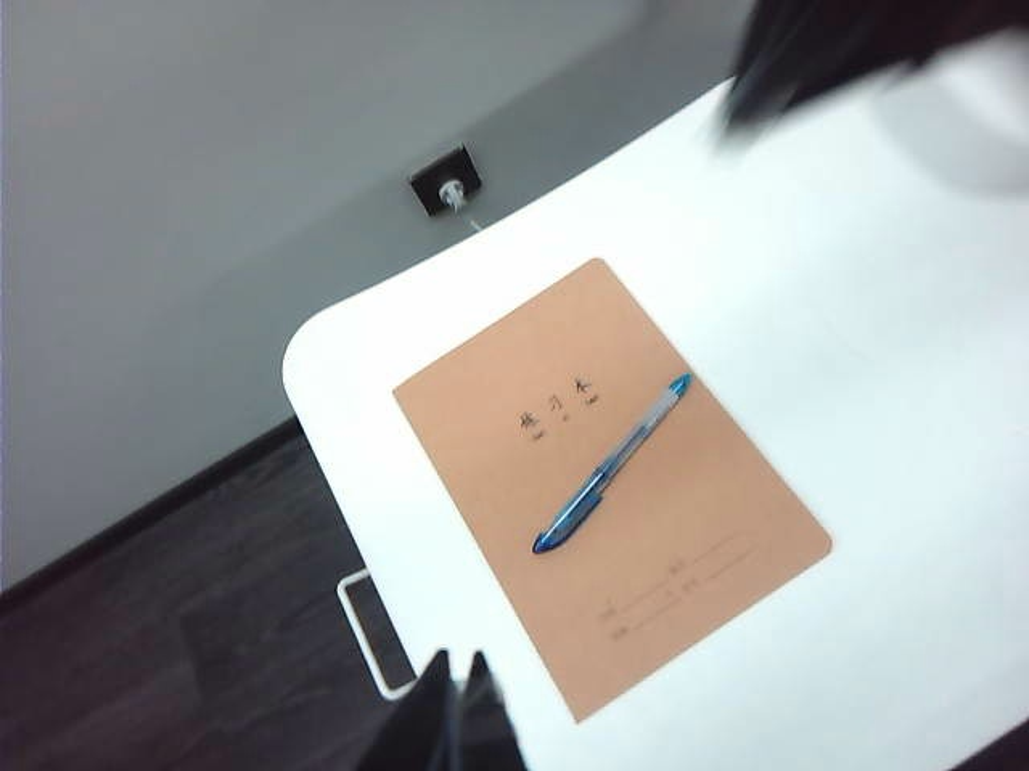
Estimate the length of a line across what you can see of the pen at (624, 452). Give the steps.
True span ≈ 15.1 cm
Endpoints: (539, 553), (690, 376)
Span in pixels = √((690 − 539)² + (553 − 376)²) = 233 px
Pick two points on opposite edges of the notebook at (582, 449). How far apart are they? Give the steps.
True span ≈ 25.3 cm
Endpoints: (495, 321), (708, 635)
Span in pixels = √((708 − 495)² + (635 − 321)²) = 379 px
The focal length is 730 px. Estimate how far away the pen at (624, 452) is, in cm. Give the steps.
Depth = focal length × true span / span in pixels = 730 × 15.1 / 233 = 47.3 cm
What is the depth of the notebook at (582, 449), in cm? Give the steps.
Depth = focal length × true span / span in pixels = 730 × 25.3 / 379 = 48.7 cm
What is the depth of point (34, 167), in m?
0.715
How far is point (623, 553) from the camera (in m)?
0.446
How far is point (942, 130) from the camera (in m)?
0.505
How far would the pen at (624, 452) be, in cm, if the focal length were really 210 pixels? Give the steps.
Depth = focal length × true span / span in pixels = 210 × 15.1 / 233 = 13.6 cm
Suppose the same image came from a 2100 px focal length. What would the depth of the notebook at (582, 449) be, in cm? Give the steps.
Depth = focal length × true span / span in pixels = 2100 × 25.3 / 379 = 140.2 cm
